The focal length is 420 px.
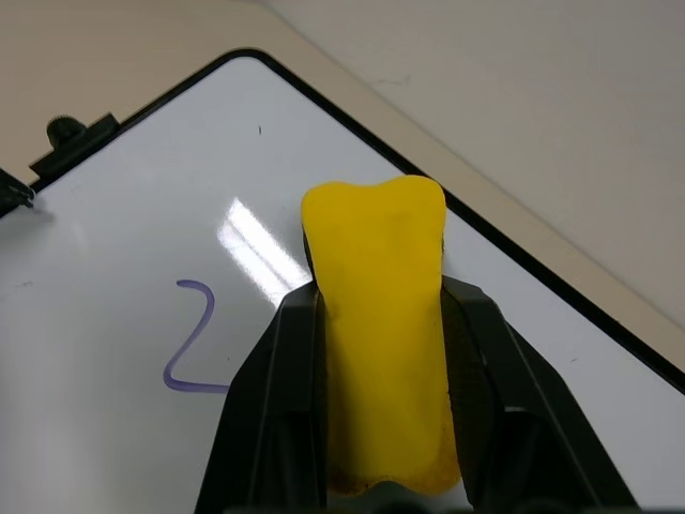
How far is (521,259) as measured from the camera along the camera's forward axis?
0.479 feet

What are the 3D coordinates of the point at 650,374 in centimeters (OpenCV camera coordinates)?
(8.3, 3.1, 11.1)

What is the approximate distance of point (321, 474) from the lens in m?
0.067

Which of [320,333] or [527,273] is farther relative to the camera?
[527,273]

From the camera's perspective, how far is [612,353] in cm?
11.2

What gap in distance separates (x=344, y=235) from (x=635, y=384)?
0.086m

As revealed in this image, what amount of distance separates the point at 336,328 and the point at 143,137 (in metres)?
0.107

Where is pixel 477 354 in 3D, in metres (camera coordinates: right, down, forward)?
(0.023, 0.016, 0.069)

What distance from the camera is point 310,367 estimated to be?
67 millimetres

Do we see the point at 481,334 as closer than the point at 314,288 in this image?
Yes

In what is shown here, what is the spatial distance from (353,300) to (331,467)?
35mm

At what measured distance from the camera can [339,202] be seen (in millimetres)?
101

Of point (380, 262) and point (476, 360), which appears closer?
point (476, 360)

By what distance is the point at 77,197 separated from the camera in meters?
0.141

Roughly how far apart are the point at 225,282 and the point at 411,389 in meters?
0.068

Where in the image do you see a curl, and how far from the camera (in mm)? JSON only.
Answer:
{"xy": [189, 344], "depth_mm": 122}

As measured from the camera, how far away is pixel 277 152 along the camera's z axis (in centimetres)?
14.5

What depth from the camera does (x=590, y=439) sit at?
6.0 centimetres
